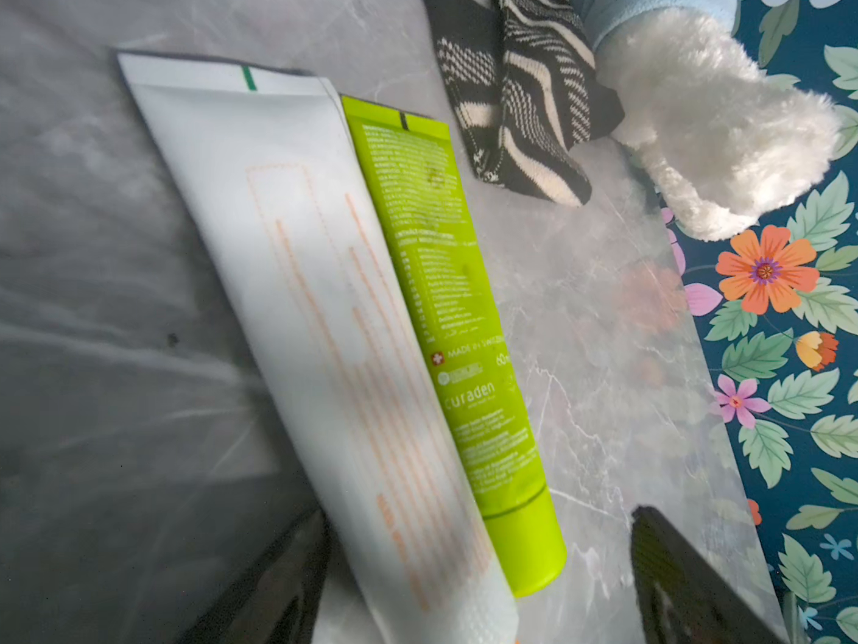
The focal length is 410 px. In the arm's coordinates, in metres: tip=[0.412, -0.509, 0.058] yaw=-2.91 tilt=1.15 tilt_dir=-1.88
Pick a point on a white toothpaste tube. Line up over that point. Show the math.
White toothpaste tube: at (329, 339)
Going straight down, the gripper lands at: (468, 525)
Error right in the picture ≈ -0.039 m
Error up in the picture ≈ 0.036 m
Picture right, in the arm's axes = (cos(yaw), sin(yaw)) = (cos(-2.91), sin(-2.91)) = (-0.973, -0.230)
Picture up, in the arm's axes = (-sin(yaw), cos(yaw)) = (0.230, -0.973)
Move = error right · picture right + error up · picture up = -0.039 · (-0.973, -0.230) + 0.036 · (0.230, -0.973) = (0.046, -0.026) m
Target = tip + move = (0.412, -0.509) + (0.046, -0.026) = (0.458, -0.535) m
Length of the move = √(0.046² + (-0.026)²) = 0.053 m
Already lined up (within 0.02 m)? 0.053 ≥ 0.02, so no
